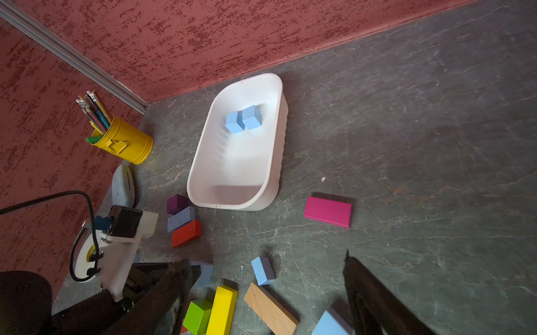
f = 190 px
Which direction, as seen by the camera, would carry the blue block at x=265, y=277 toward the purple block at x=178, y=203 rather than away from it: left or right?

left

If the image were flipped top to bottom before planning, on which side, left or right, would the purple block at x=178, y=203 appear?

left

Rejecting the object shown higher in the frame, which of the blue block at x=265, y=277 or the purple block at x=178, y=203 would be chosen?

the blue block

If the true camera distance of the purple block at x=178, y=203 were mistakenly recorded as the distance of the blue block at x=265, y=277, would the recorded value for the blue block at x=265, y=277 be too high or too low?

too high

